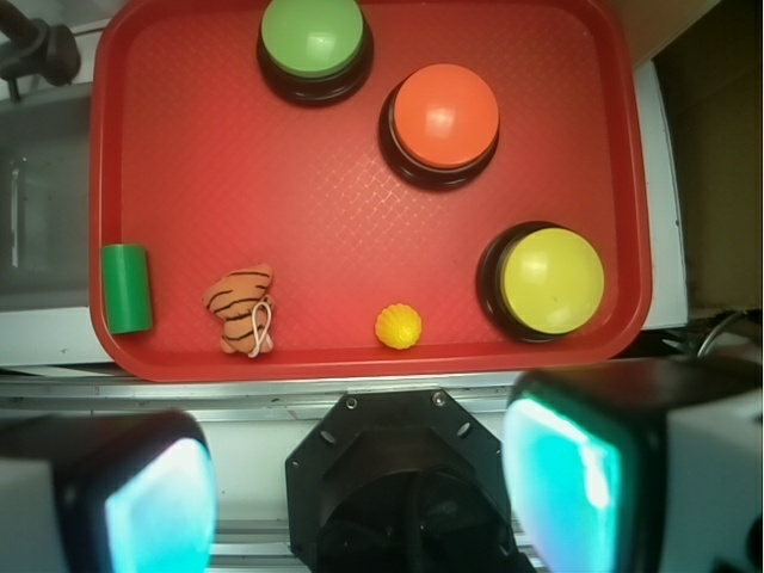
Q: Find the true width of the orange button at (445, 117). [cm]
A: Probably around 7.3 cm.
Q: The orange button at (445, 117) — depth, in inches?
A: Roughly 10.4 in.
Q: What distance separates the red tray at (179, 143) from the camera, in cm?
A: I'd estimate 29.6 cm.
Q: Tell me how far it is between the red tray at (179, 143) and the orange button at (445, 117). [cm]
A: Around 20.0 cm, point to point.
